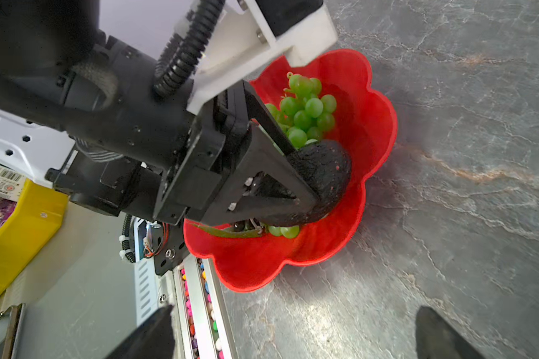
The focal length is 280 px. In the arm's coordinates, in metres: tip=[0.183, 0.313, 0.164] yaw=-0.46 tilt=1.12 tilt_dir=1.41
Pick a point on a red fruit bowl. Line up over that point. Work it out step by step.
Red fruit bowl: pixel (248, 260)
Where the gripper would land: (401, 339)
Offset right in the image ≈ -0.125 m
Offset up in the image ≈ 0.064 m
Image right, in the arm's axes = (cos(yaw), sin(yaw)) = (cos(-0.46), sin(-0.46)) = (0.896, -0.444)
Image up, in the arm's axes = (-sin(yaw), cos(yaw)) = (0.444, 0.896)
Move = offset right × image right + offset up × image up = -0.125 × (0.896, -0.444) + 0.064 × (0.444, 0.896) = (-0.084, 0.113) m
New position = tip + move = (0.183, 0.313) + (-0.084, 0.113) = (0.099, 0.426) m
Distance to move = √((-0.084)² + 0.113²) = 0.141 m
Lined up to begin with (within 0.02 m)? 0.141 ≥ 0.02, so no
